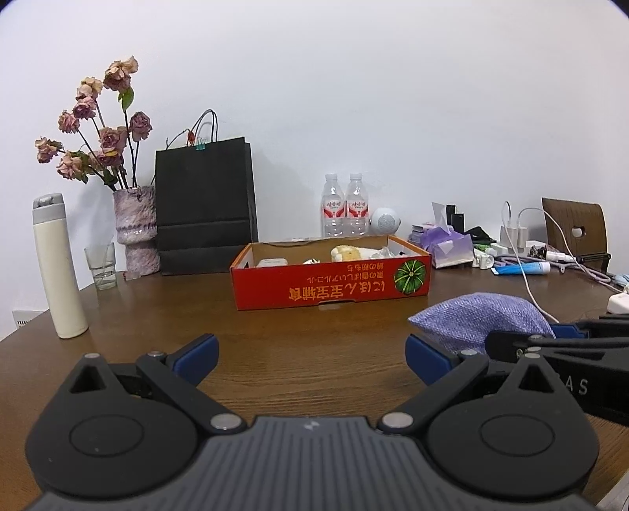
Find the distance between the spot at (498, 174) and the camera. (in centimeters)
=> 81.1
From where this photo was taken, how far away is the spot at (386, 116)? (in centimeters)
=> 75.3
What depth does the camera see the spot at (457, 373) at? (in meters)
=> 0.079
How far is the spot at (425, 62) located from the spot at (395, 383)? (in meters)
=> 0.915
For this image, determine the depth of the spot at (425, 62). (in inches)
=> 28.1
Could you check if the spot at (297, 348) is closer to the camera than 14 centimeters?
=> No.
